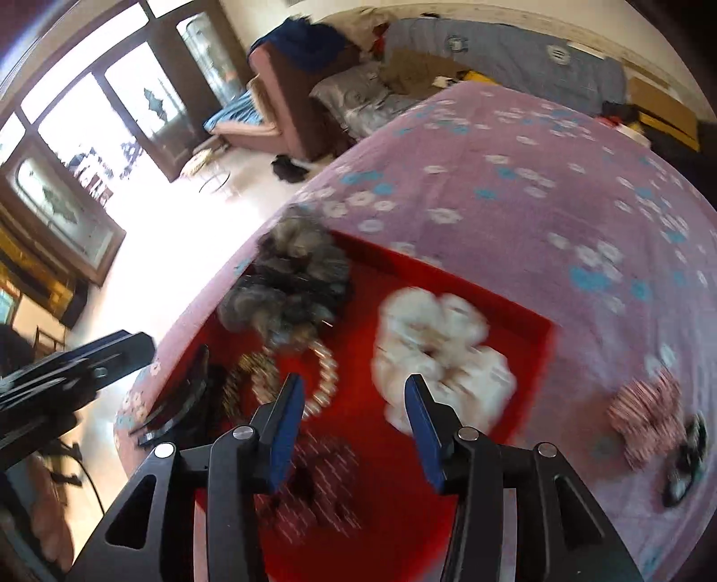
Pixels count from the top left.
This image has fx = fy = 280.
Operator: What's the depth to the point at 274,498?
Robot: ~0.138 m
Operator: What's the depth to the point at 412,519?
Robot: ~0.137 m
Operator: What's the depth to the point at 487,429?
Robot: ~0.133 m
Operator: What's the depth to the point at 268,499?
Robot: ~0.138 m
